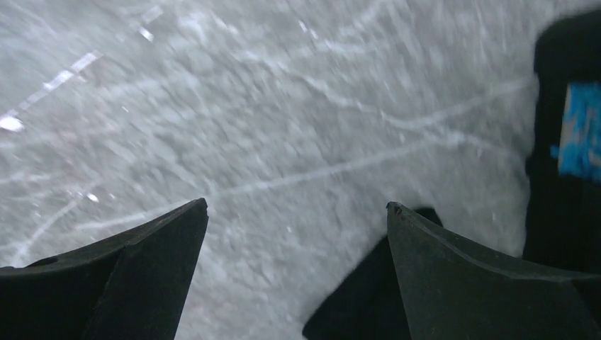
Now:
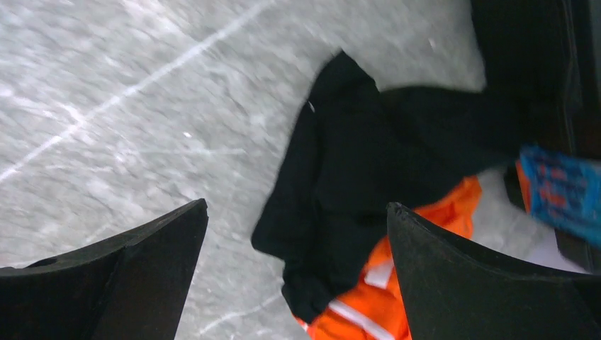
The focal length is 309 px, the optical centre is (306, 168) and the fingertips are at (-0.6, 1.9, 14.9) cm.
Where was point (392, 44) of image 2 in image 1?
[466, 209]
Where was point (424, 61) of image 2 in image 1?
[483, 227]
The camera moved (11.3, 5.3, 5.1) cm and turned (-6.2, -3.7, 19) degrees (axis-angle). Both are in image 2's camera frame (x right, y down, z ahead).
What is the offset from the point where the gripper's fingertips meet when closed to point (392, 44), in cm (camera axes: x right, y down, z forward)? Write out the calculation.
Same point in image 1: (466, 209)
Lens distortion: small
Corrected for the turn = (466, 209) rotated by (6.2, 3.7, -19) degrees = (491, 117)
Parallax in x = 491 - 392 = 99 px
Pixels from centre = 491 - 306 = 185 px
Depth = (focal length * move right - pixels from centre * move ahead) / parallax = (309 * 11.3 - 185 * 5.1) / 99 = (3491.7 - 943.5) / 99 = 2548.2 / 99 = 25.7 cm
Right of the camera ~ 7.3 cm
Down from the camera ~ -10.5 cm
From the fingertips = (right, down, depth) - fingertips = (7.3, -10.5, 25.7) - (-0.6, 1.9, 14.9) = (7.9, -12.4, 10.8) cm
Would the fingertips close on that exact spot? no
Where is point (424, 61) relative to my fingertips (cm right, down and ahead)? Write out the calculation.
Same point in image 1: (483, 227)
Lens distortion: small
Corrected for the turn = (483, 227) rotated by (6.2, 3.7, -19) degrees = (514, 129)
Parallax in x = 514 - 424 = 90 px
Pixels from centre = 514 - 306 = 208 px
Depth = (focal length * move right - pixels from centre * move ahead) / parallax = (309 * 11.3 - 208 * 5.1) / 90 = (3491.7 - 1060.8) / 90 = 2430.9 / 90 = 27.0 cm
Right of the camera ~ 10.4 cm
Down from the camera ~ -9.5 cm
From the fingertips = (right, down, depth) - fingertips = (10.4, -9.5, 27.0) - (-0.6, 1.9, 14.9) = (11.0, -11.4, 12.1) cm
Would the fingertips close on that exact spot? no
